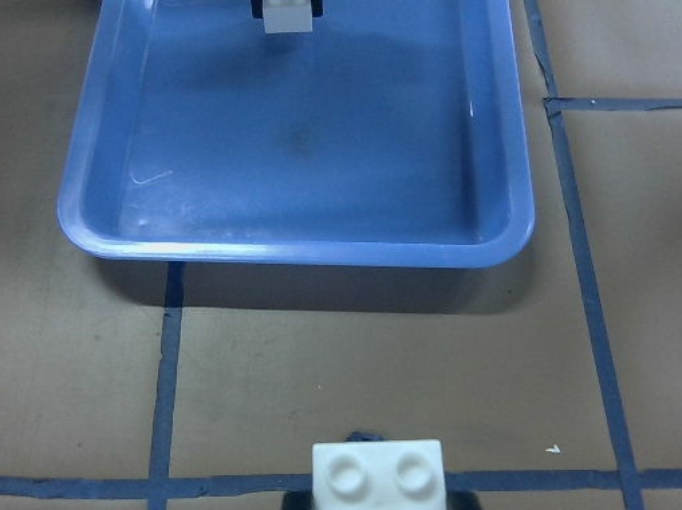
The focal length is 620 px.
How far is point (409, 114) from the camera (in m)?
0.408
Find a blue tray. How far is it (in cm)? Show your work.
Position in the image: (359, 139)
Edge pixels: (75, 126), (523, 126)
Apparent size = 523 - 75 = 448 px
Physical size ≈ 26.2 cm
Depth = focal length × physical size / apparent size = 620 × 26.2 / 448 = 36.3 cm
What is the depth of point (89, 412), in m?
0.329
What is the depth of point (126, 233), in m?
0.371
